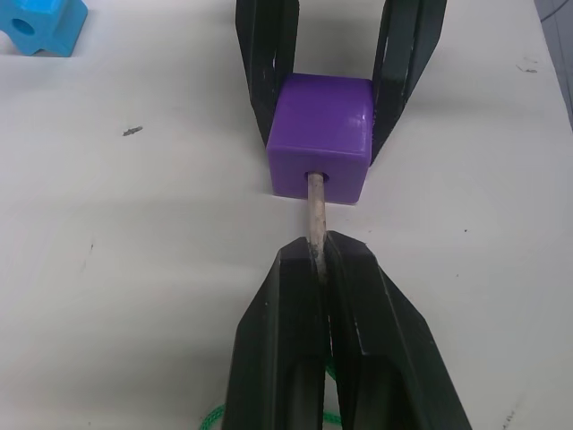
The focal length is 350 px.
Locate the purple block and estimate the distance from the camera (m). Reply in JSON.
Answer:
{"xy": [320, 134], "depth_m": 0.099}

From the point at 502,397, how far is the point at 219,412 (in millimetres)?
77

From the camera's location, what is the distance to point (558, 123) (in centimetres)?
12.9

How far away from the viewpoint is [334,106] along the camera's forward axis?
103 mm

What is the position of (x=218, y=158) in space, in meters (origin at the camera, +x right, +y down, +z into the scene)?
(-0.025, -0.020, 0.127)

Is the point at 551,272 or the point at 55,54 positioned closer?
the point at 551,272

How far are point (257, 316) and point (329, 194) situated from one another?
0.056 m

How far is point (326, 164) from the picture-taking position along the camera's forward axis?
0.100m

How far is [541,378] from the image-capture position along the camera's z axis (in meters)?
0.097

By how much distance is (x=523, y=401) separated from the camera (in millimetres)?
94

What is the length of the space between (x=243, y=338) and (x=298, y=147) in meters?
0.054

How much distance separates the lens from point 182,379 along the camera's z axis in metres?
0.098

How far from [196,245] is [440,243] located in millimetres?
78

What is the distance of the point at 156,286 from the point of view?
0.109 meters

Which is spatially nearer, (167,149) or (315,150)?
(315,150)

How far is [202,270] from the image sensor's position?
11.0 centimetres

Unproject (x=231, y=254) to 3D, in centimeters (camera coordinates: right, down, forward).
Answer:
(-1.8, 1.3, 11.2)
